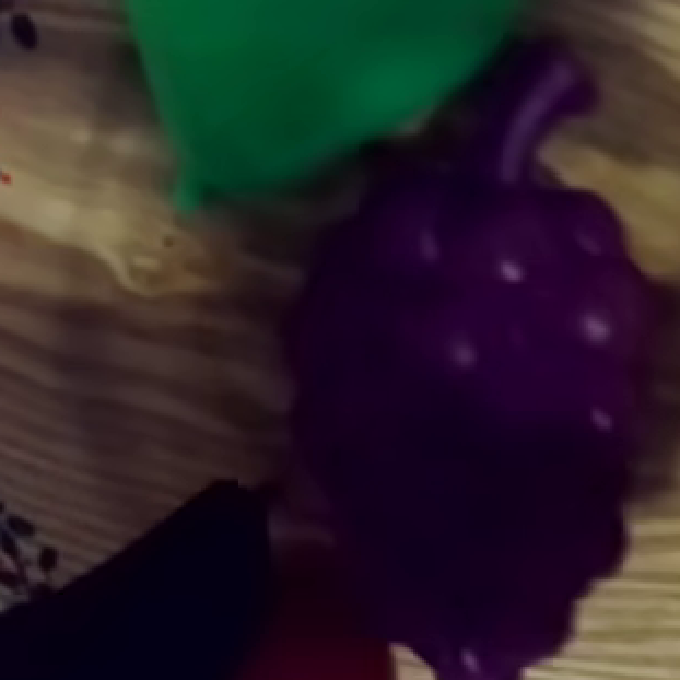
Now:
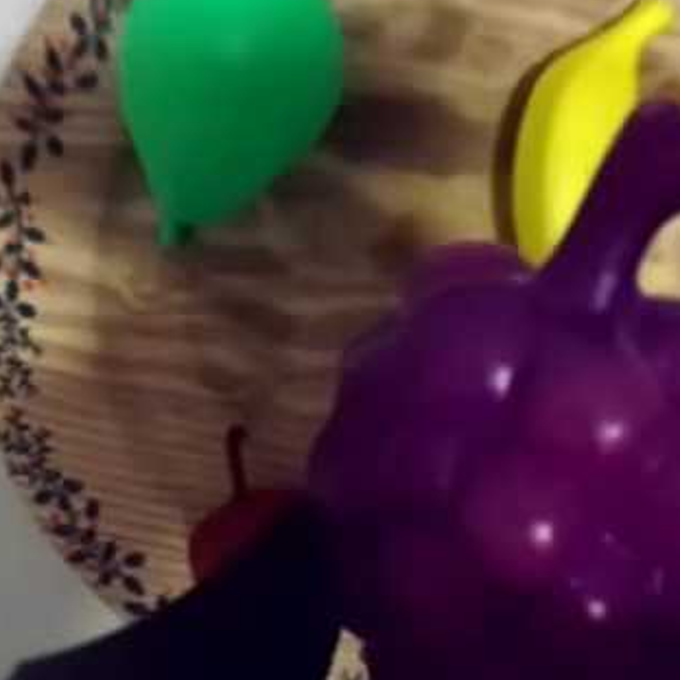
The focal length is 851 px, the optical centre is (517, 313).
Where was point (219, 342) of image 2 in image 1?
[248, 360]
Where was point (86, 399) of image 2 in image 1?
[44, 412]
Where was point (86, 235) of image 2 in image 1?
[61, 173]
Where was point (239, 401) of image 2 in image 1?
[271, 446]
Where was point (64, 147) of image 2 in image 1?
[38, 36]
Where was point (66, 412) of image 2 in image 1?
[15, 427]
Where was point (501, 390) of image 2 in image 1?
moved
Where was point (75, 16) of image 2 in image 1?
out of view
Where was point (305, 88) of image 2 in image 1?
out of view
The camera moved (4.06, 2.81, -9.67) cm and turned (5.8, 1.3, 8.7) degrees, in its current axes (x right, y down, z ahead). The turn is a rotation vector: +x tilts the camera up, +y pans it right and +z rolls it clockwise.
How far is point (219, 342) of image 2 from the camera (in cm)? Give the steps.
Same point in image 1: (248, 360)
Lens distortion: too large to triangulate
Depth by eye: about 27.4 cm
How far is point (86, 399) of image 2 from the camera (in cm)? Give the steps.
Same point in image 1: (44, 412)
Lens distortion: too large to triangulate
Depth by eye: about 26.6 cm
